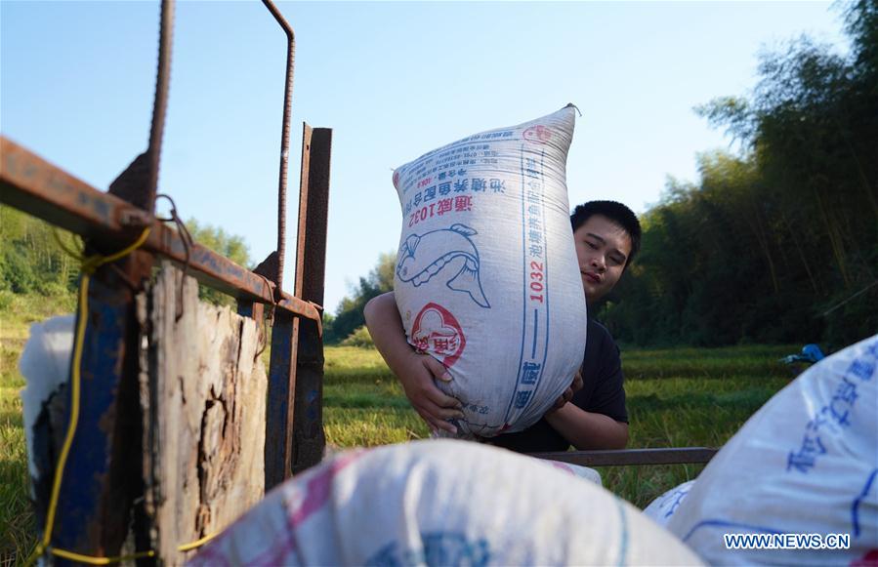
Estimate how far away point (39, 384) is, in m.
0.816
